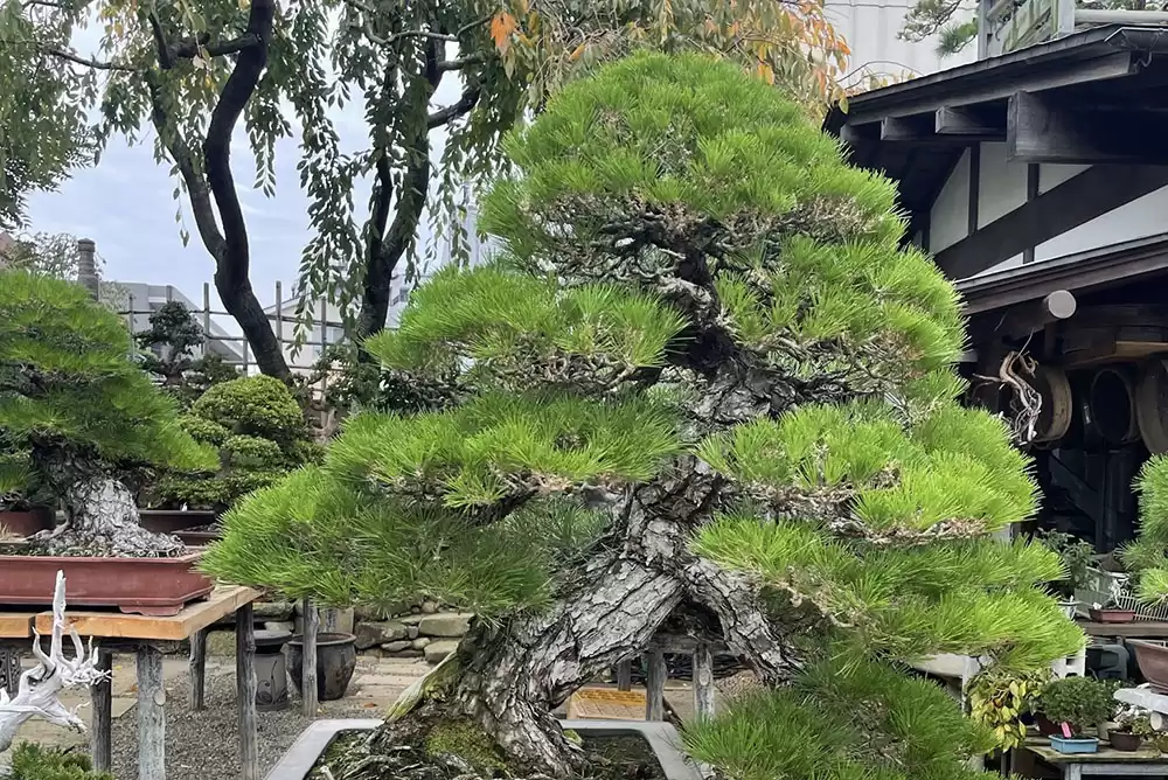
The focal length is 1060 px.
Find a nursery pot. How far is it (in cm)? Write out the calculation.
Pixel: (271, 670)
Opposite edges: (271, 631), (271, 711)
Apparent size = 711 - 631 = 80 px
Actual size ≈ 26.6 cm
Depth = focal length * actual size / apparent size = 1060 * 26.6 / 80 = 352.4 cm
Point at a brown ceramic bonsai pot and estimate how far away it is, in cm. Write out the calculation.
Pixel: (174, 520)
Opposite edges: (138, 521), (217, 517)
Apparent size = sqrt((217 - 138)^2 + (521 - 517)^2) = 79 px
Actual size ≈ 24.3 cm
Depth = focal length * actual size / apparent size = 1060 * 24.3 / 79 = 326.1 cm
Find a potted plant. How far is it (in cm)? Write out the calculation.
Pixel: (243, 453)
Opposite edges: (161, 530), (290, 390)
Apparent size = sqrt((290 - 161)^2 + (530 - 390)^2) = 190 px
Actual size ≈ 62.7 cm
Depth = focal length * actual size / apparent size = 1060 * 62.7 / 190 = 349.8 cm
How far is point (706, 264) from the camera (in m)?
1.57
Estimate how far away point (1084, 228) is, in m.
2.92
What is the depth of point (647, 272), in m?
1.57
